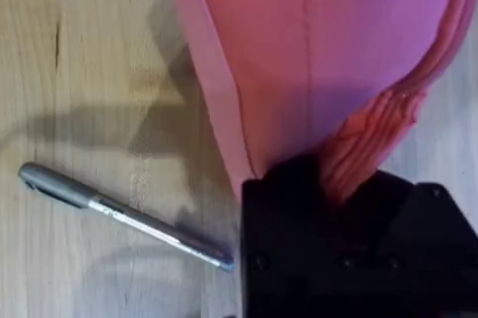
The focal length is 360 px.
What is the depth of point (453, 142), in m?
0.271
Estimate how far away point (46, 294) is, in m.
0.220
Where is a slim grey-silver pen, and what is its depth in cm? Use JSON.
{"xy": [124, 216], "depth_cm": 22.5}
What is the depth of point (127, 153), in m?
0.233
